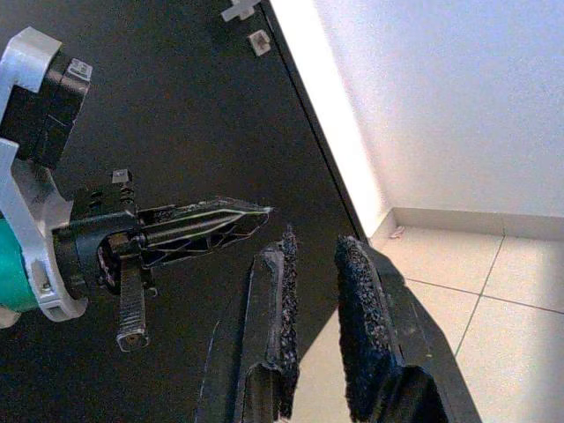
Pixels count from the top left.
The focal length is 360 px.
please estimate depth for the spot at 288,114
90.9 cm

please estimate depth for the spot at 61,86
15.1 cm

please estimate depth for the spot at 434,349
7.1 cm

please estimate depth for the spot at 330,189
100.6 cm

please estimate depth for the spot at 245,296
8.1 cm

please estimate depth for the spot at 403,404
6.9 cm

